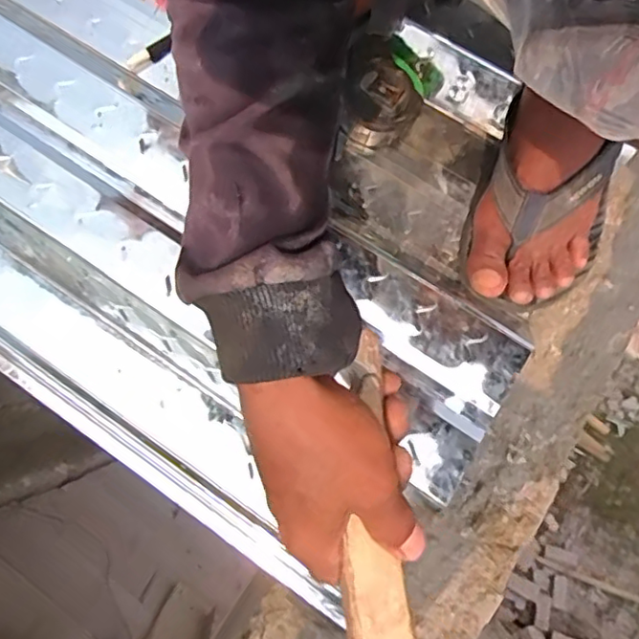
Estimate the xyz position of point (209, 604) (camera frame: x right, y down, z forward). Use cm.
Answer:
(-20.1, 49.9, 111.8)

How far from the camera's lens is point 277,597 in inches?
19.41

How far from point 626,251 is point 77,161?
480 mm

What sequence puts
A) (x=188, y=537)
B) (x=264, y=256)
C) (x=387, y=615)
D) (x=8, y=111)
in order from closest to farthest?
(x=264, y=256), (x=387, y=615), (x=8, y=111), (x=188, y=537)

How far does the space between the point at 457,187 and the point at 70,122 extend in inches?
13.59

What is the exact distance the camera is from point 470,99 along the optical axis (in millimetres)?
538

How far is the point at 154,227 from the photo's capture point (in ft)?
1.549

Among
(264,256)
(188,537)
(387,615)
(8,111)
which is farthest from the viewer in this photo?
(188,537)

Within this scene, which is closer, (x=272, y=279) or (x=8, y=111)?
(x=272, y=279)

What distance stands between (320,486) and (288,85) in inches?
7.32

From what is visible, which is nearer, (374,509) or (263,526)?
(374,509)

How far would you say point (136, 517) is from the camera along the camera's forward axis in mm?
1173

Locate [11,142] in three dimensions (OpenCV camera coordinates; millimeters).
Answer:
(-259, -148, 463)

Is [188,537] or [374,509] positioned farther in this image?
[188,537]

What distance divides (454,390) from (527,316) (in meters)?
0.111

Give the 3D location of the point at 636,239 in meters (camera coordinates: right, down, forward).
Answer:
(0.275, -0.073, 0.552)

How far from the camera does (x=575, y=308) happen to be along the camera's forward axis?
544 millimetres

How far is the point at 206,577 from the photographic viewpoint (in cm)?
115.3

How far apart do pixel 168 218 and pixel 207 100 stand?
210 mm

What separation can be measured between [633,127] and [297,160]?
0.140 m

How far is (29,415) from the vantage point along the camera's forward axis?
1236 millimetres

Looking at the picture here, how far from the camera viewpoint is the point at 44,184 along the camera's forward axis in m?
0.461

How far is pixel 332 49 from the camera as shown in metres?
0.295
